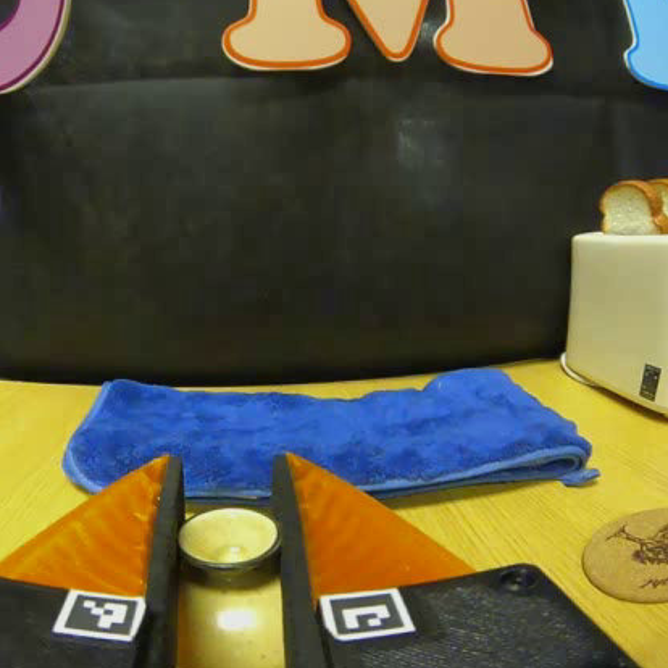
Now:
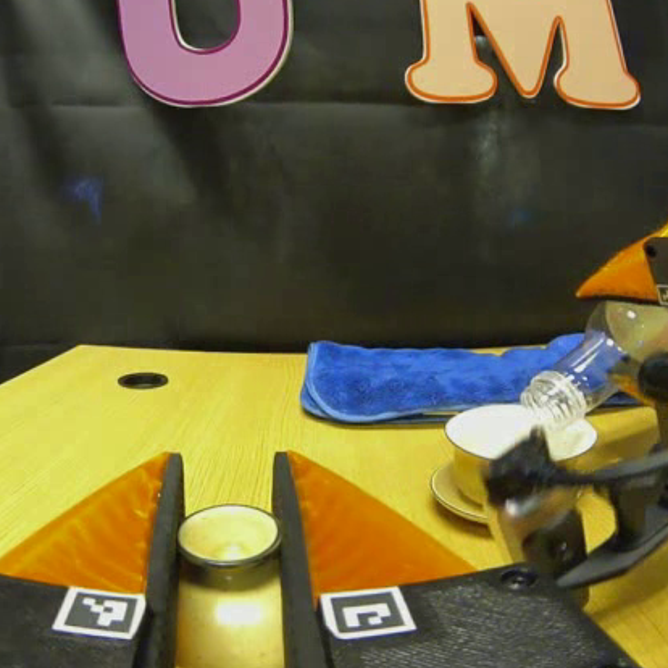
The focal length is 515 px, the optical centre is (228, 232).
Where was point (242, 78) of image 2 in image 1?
[26, 55]
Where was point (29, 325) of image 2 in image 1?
out of view
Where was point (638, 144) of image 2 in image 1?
[551, 119]
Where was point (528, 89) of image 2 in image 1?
[396, 50]
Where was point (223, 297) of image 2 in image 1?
[29, 320]
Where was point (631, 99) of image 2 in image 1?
[541, 63]
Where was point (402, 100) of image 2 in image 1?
[225, 71]
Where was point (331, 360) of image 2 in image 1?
[123, 406]
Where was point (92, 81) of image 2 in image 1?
out of view
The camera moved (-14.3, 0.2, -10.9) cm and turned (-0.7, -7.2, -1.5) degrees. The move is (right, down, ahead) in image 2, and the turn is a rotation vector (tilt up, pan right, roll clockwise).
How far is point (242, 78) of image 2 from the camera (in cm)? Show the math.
Same point in image 1: (26, 55)
Lens distortion: too large to triangulate
Depth by eye ≈ 55.6 cm
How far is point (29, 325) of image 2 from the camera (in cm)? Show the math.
Same point in image 1: out of view, so can't triangulate
Depth by eye ≈ 65.5 cm
